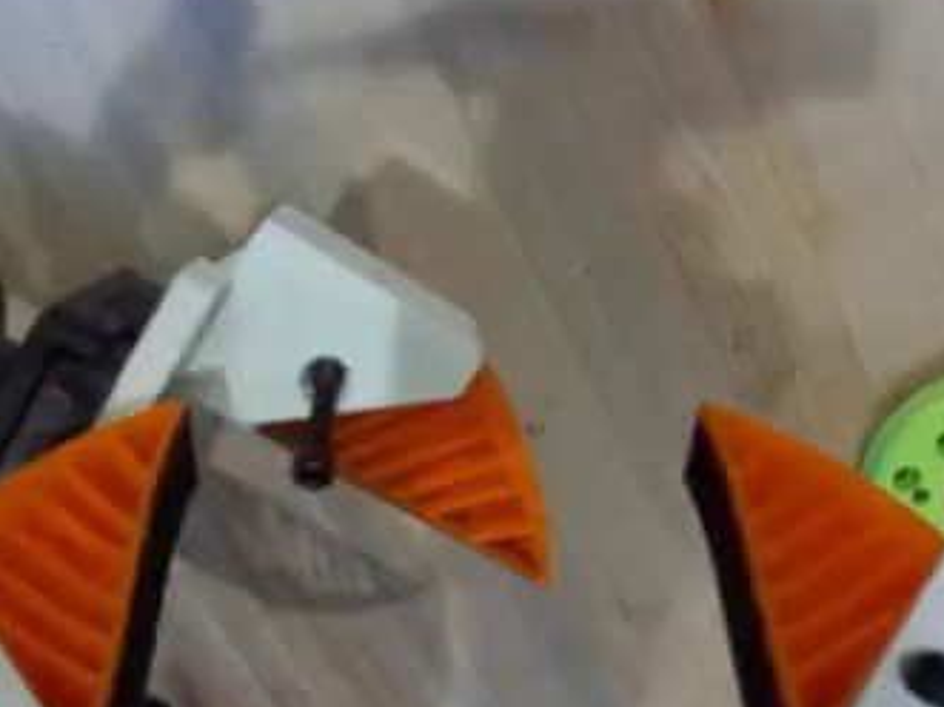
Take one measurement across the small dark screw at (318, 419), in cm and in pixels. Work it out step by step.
Physical span ≈ 2.8 cm
Edge pixels: (309, 489), (327, 356)
Span in the image = √((327 - 309)² + (489 - 356)²) = 134 px
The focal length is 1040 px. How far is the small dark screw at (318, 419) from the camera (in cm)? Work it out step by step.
Depth = focal length × physical span / span in the image = 1040 × 2.8 / 134 = 21.7 cm
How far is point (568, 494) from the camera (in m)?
0.408
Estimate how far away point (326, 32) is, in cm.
35.8
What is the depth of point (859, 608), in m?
0.129
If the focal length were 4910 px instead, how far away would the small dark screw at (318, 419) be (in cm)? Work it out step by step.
Depth = focal length × physical span / span in the image = 4910 × 2.8 / 134 = 102.6 cm
